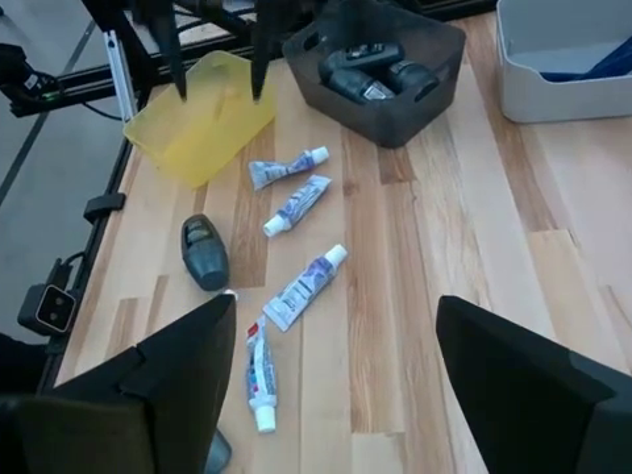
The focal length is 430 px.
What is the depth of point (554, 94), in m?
0.44
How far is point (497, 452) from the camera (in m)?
0.08
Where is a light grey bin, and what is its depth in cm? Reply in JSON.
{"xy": [557, 33], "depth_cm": 51.5}
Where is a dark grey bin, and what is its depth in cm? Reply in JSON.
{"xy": [356, 21], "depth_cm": 58.5}
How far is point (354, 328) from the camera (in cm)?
40.7
